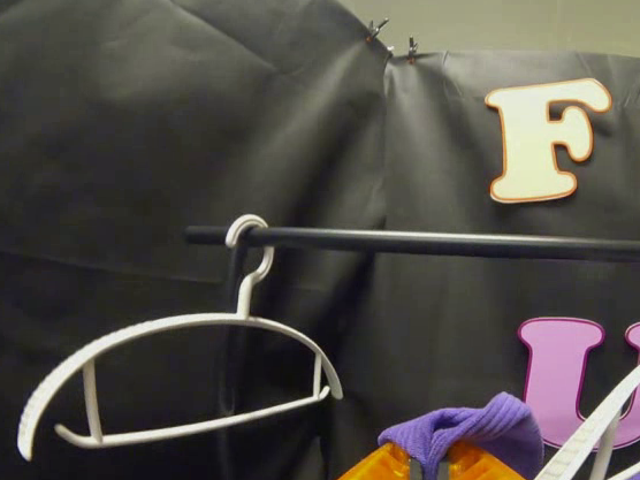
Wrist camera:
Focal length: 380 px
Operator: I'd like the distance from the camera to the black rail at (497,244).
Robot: 207 millimetres
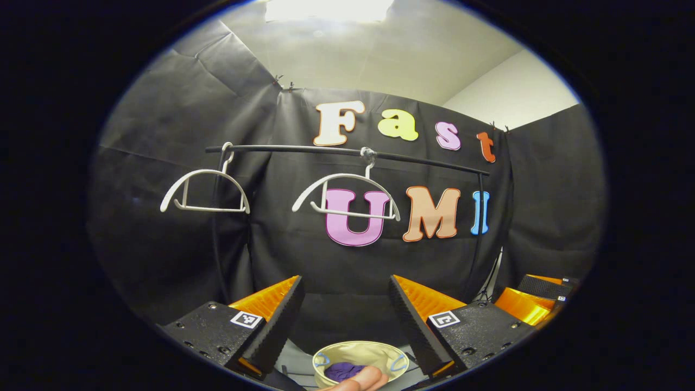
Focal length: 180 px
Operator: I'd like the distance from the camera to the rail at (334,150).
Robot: 383 millimetres
